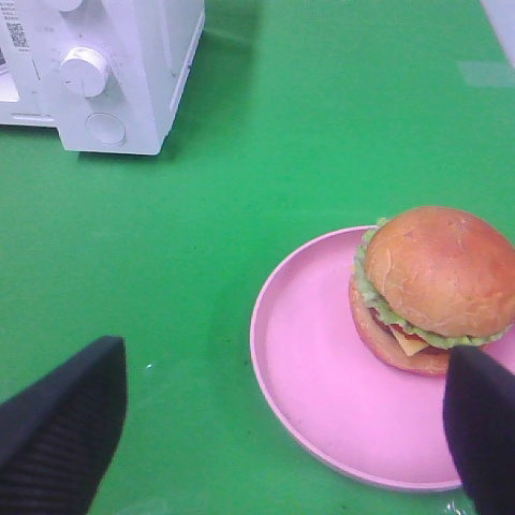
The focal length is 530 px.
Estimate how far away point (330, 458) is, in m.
0.32
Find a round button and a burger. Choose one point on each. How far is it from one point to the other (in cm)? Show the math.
Round button: pixel (85, 72), depth ≈ 43.1 cm
Burger: pixel (438, 281), depth ≈ 32.8 cm
Offset across the image ≈ 30.0 cm
Depth offset = 43.1 - 32.8 = 10.3 cm
Distance = √(offset across the image² + depth offset²) = √(30.0² + 10.3²) = 31.7 cm
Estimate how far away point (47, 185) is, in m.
0.50
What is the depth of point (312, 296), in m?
0.42
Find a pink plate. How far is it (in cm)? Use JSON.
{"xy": [364, 415], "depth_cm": 35.9}
